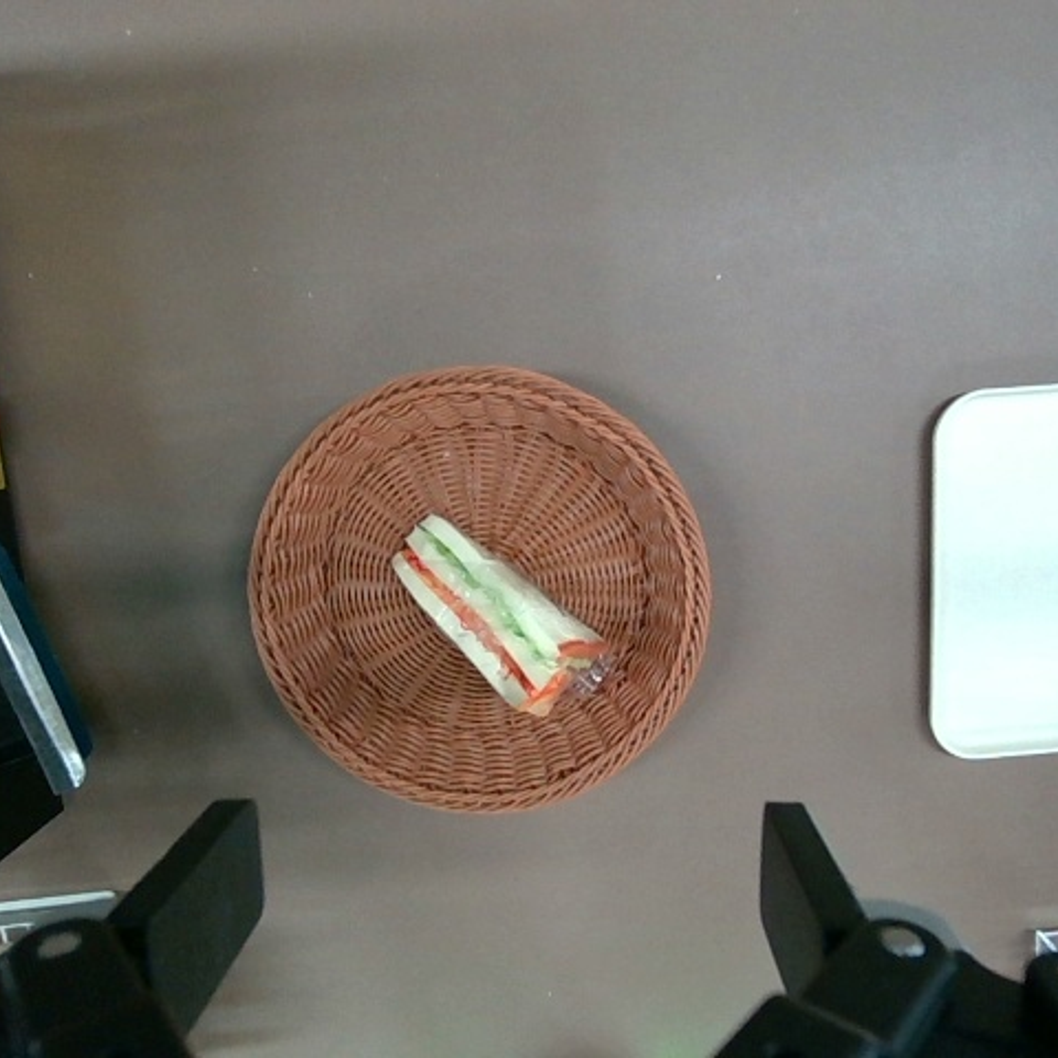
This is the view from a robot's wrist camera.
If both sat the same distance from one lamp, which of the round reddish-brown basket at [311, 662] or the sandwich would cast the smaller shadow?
the sandwich
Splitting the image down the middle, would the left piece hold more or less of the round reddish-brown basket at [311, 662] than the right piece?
more
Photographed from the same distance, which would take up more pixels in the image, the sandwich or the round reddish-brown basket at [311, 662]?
the round reddish-brown basket
